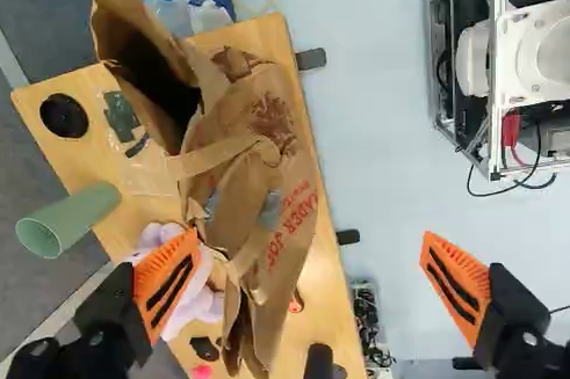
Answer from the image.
Moving the green cup over to the bag at [242, 162] requires a horizontal shift in the frame to the right.
Toward the green cup, the bag at [242, 162] must move in the image in this vertical direction: down.
